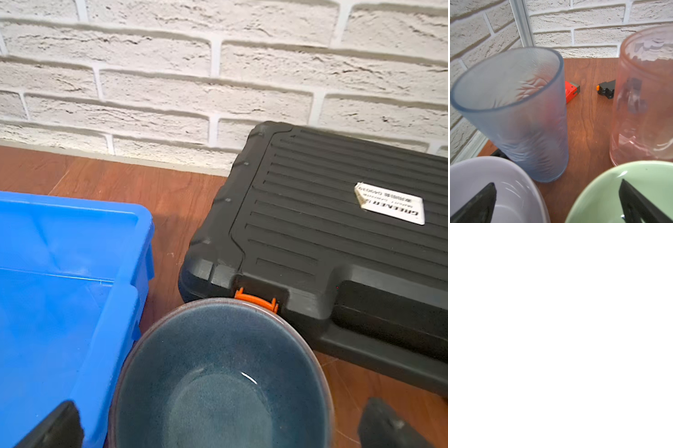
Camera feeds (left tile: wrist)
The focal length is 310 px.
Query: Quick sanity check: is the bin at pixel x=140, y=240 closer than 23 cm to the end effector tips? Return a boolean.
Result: True
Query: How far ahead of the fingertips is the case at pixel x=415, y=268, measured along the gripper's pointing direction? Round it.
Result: 16 cm.
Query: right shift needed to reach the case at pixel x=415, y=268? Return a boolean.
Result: True
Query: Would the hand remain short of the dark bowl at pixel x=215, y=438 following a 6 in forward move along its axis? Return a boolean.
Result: False
